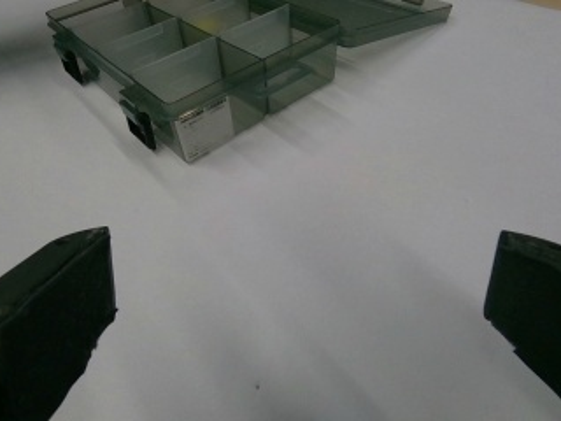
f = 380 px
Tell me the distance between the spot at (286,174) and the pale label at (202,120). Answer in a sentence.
A straight line from the spot at (286,174) to the pale label at (202,120) would be 5.5 cm long.
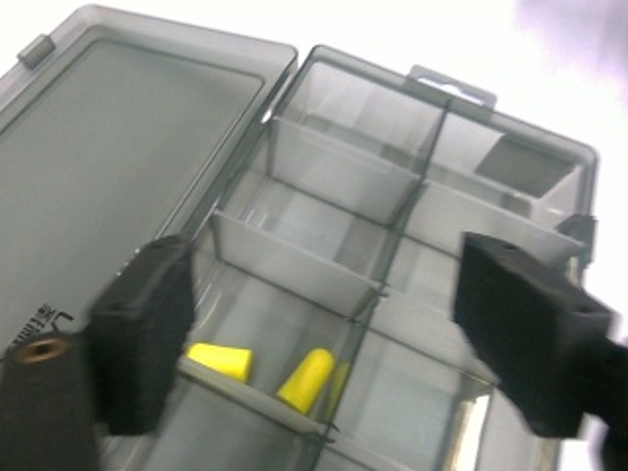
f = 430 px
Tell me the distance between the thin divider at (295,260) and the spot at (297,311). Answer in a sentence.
A straight line from the thin divider at (295,260) to the spot at (297,311) would be 3.3 cm long.
